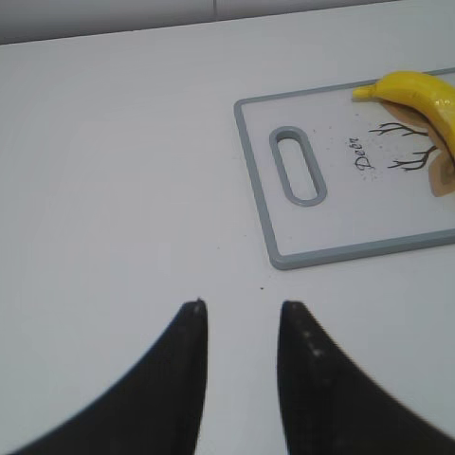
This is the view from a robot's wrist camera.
Tool tip moves 17 cm along its heading. Still short of the banana afterwards?
Yep
Tool tip moves 17 cm along its heading. Still short of the cutting board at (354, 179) afterwards?
Yep
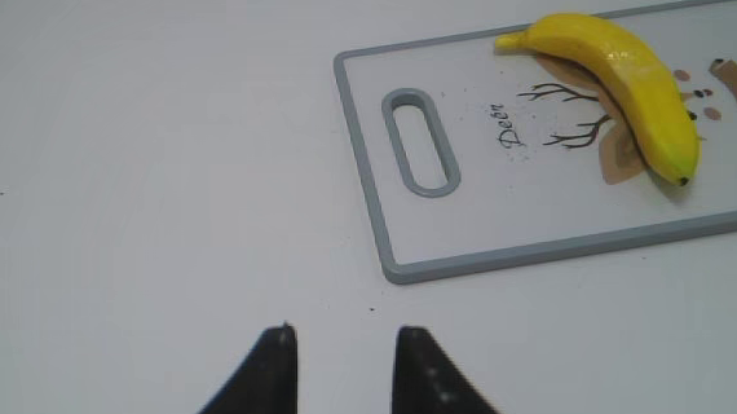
Tool tip moves 17 cm along its heading. Still short of the banana afterwards?
Yep
Tool tip moves 20 cm along its heading. Still short of the cutting board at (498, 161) afterwards?
Yep
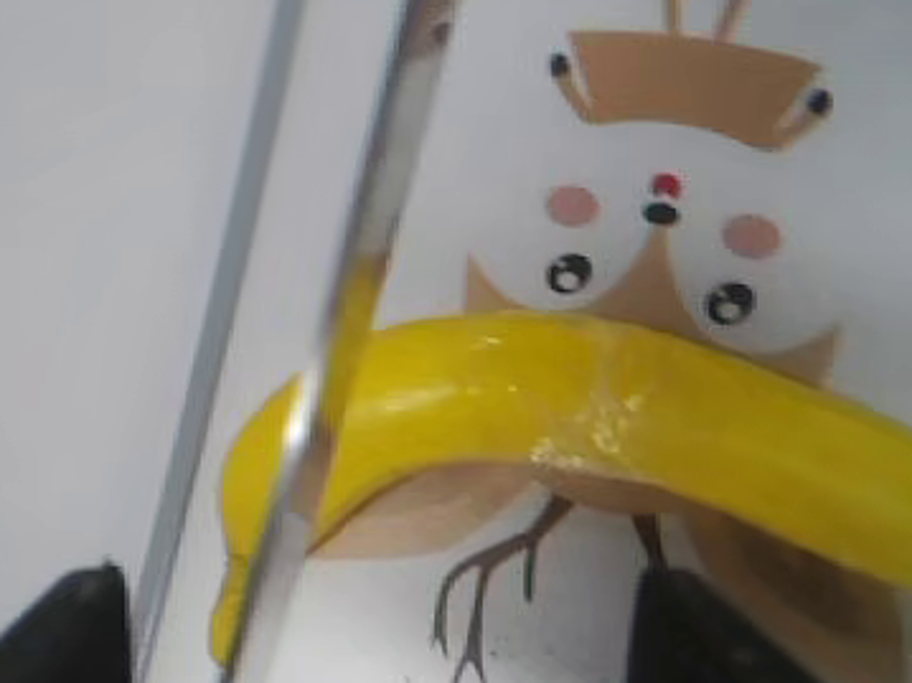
Tool tip moves 20 cm along its heading. Still short of the banana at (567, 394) afterwards?
Nope
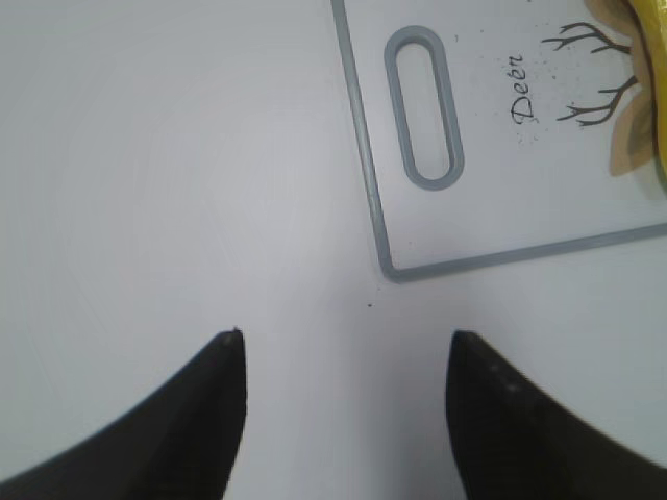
Tool tip moves 50 cm along its heading. Still short of the banana afterwards?
Nope
